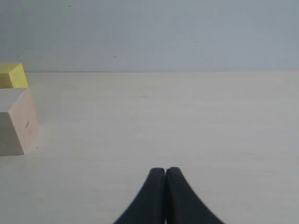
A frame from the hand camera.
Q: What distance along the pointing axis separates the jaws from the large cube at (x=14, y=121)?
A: about 255 millimeters
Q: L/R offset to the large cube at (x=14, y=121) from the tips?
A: 215 millimeters left
